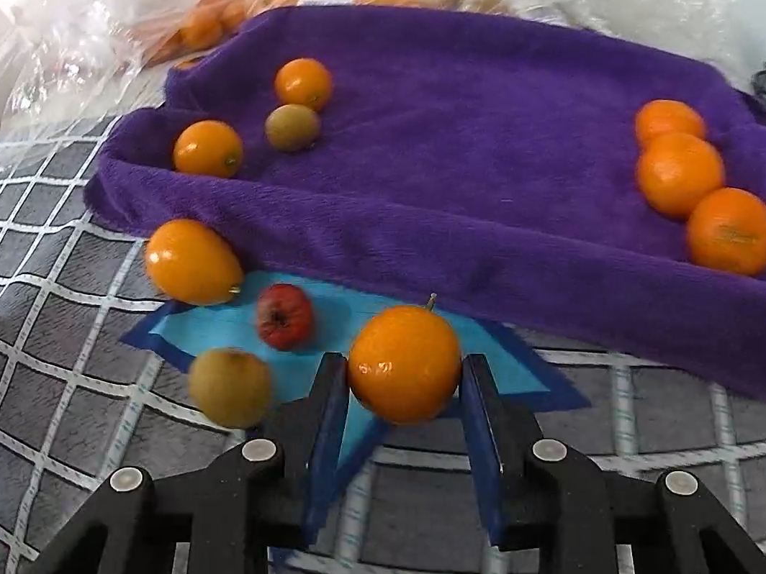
If this image were split down the middle into two tiles, which tile would lack the yellow-green fruit at x=232, y=387, left or right?
Answer: right
Would a line sliding down from the top of the photo reach the larger orange at x=192, y=261 before the green fruit at x=293, y=126?
Answer: no
If an editor dragged the two together until they overlapped, respecting occlusion by depth, which of the green fruit at x=293, y=126 or the yellow-green fruit at x=232, y=387 would stay fully visible?
Answer: the yellow-green fruit
